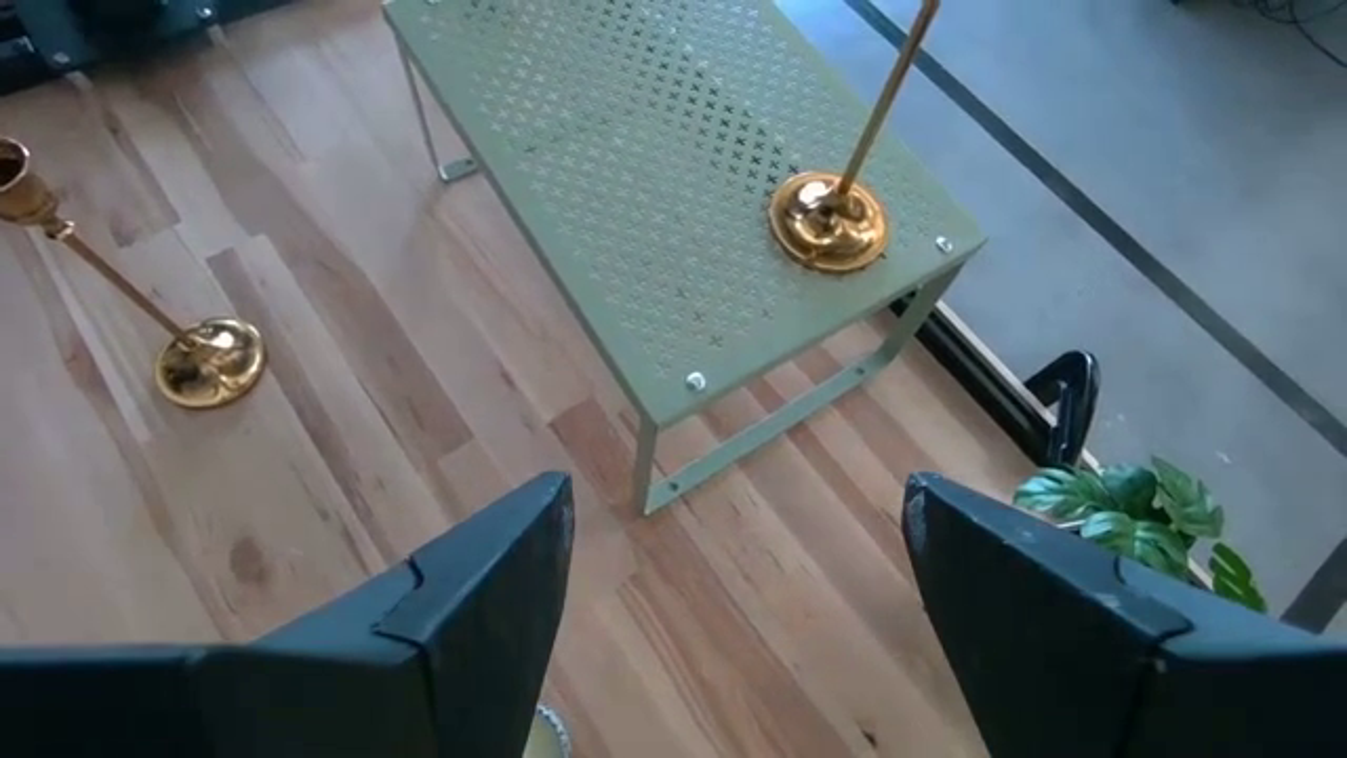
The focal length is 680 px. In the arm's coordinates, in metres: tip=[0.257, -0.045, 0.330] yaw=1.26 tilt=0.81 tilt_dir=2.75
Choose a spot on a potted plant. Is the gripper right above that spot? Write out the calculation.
Potted plant: pixel (1139, 508)
Where the gripper would land: (659, 652)
Error right in the image ≈ 0.258 m
Error up in the image ≈ 0.068 m
Image right, in the arm's axes = (cos(yaw), sin(yaw)) = (cos(1.26), sin(1.26)) = (0.306, 0.952)
Image up, in the arm's axes = (-sin(yaw), cos(yaw)) = (-0.952, 0.306)
Move = error right × image right + error up × image up = 0.258 × (0.306, 0.952) + 0.068 × (-0.952, 0.306) = (0.014, 0.266) m
Target = tip + move = (0.257, -0.045) + (0.014, 0.266) = (0.271, 0.221) m
Length of the move = √(0.014² + 0.266²) = 0.266 m
Lined up (within 0.02 m)? 0.266 ≥ 0.02, so no
